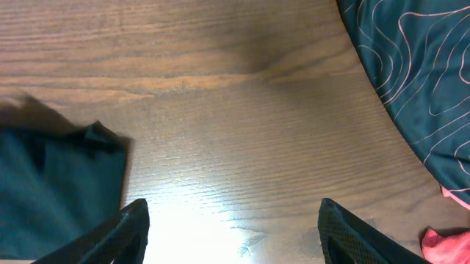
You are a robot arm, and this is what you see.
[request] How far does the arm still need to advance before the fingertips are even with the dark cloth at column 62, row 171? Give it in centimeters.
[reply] 14.8 cm
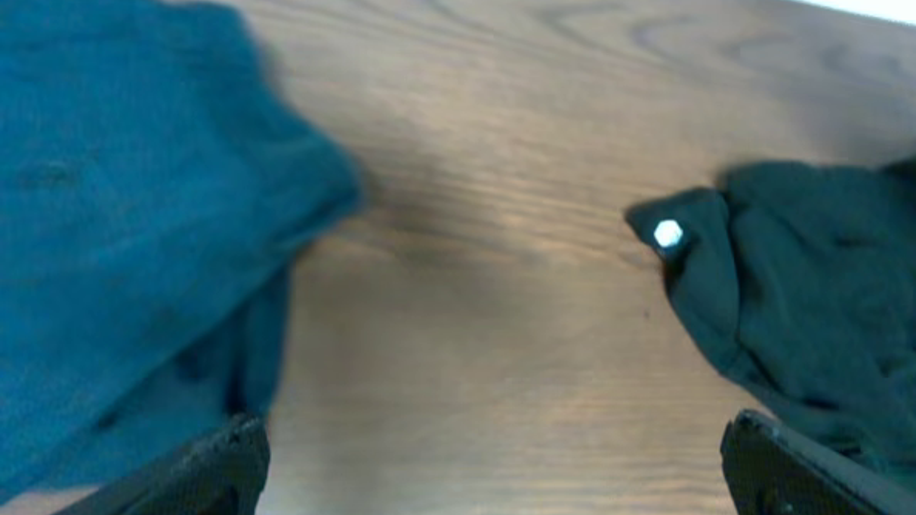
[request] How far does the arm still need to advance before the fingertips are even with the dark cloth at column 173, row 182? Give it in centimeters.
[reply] 17.0 cm
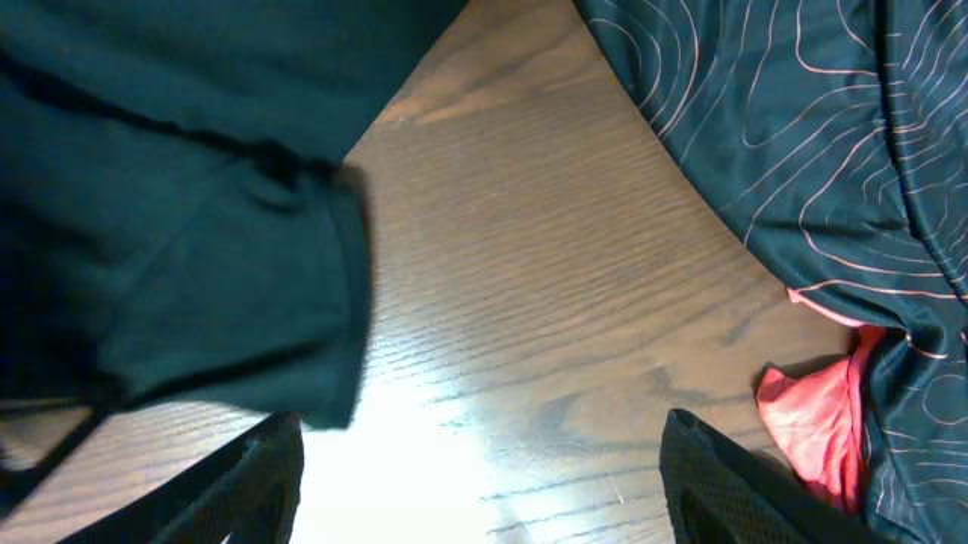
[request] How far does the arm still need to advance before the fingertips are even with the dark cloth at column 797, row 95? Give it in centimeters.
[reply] 21.9 cm
